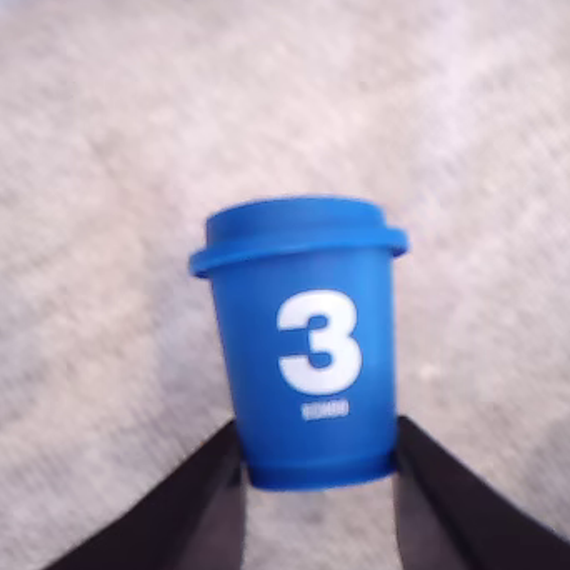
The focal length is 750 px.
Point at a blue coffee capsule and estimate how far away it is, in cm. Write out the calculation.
Pixel: (307, 342)
Endpoints: (298, 197), (298, 490)
Apparent size = 490 - 197 = 293 px
True size ≈ 4.3 cm
Depth = focal length · true size / apparent size = 750 · 4.3 / 293 = 11.0 cm
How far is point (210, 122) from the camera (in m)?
0.169
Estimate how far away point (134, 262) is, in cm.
16.3
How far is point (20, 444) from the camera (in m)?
0.156
